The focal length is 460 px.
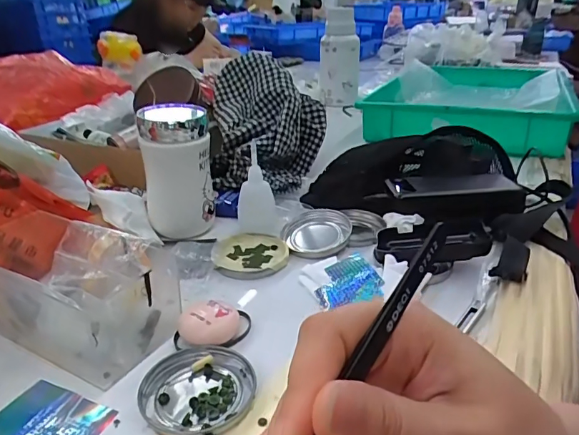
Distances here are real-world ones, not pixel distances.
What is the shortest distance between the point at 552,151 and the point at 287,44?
154.7cm

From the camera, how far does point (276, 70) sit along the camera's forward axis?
663mm

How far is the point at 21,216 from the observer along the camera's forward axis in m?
0.431

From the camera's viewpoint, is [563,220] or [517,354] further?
[563,220]

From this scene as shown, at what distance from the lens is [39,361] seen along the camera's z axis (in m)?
0.360

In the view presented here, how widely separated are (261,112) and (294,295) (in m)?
0.342

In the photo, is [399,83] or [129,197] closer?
[129,197]

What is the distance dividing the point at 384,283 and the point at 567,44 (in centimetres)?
263.0

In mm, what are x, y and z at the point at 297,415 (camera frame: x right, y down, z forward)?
(2, 59, 139)

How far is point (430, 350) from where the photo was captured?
0.165 m

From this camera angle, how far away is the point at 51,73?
757 millimetres

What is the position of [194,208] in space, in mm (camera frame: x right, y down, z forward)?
(-109, -10, 529)

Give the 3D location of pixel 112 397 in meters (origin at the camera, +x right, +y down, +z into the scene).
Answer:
(-0.124, 0.126, 0.325)

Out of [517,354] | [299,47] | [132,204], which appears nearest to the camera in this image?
[517,354]

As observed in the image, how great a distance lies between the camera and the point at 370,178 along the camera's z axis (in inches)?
24.03

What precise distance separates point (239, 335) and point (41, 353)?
0.510ft

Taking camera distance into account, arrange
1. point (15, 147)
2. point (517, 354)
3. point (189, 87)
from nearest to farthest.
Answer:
1. point (517, 354)
2. point (15, 147)
3. point (189, 87)

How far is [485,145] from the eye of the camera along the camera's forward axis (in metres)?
0.641

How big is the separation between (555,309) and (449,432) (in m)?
0.316

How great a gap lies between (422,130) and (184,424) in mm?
702

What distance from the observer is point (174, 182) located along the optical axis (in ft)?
1.681

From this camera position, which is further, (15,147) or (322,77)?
(322,77)

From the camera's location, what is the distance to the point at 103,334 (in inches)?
13.02
